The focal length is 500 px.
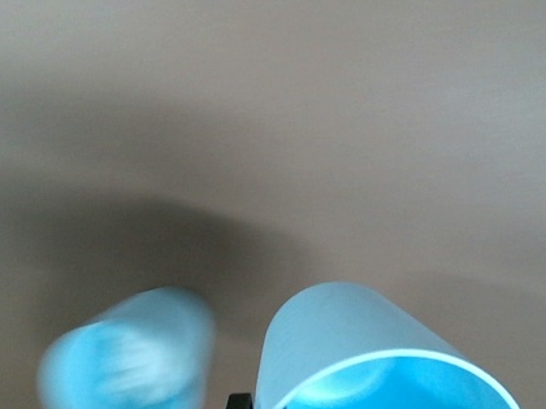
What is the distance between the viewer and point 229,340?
0.347 meters

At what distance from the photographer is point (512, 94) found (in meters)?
0.303

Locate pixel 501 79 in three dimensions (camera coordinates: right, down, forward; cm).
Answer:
(13.8, -7.5, 30.2)

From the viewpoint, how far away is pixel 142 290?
348 mm

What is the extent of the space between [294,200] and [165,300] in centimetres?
10.5

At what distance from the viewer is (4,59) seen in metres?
0.332

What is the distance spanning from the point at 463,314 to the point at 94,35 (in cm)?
29.8

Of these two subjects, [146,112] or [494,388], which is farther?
[146,112]

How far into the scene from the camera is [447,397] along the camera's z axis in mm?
174

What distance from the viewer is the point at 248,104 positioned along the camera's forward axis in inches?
12.61

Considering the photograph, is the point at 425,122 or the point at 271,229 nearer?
the point at 425,122

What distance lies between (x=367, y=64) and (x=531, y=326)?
203 millimetres

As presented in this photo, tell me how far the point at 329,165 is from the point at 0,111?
0.218 m

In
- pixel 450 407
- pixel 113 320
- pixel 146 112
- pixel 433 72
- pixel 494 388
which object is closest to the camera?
pixel 494 388

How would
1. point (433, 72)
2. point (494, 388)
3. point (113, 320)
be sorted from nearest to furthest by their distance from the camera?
point (494, 388) → point (113, 320) → point (433, 72)

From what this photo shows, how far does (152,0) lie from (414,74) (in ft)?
0.543

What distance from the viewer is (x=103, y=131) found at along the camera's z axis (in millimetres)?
333

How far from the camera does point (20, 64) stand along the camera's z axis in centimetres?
33.2

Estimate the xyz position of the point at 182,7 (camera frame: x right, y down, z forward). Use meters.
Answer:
(-0.055, -0.120, 0.315)

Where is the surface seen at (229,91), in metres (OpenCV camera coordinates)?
(-0.027, -0.070, 0.320)

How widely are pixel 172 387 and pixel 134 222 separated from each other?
0.126 m

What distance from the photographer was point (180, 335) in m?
0.286

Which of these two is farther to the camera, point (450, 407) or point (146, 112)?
point (146, 112)
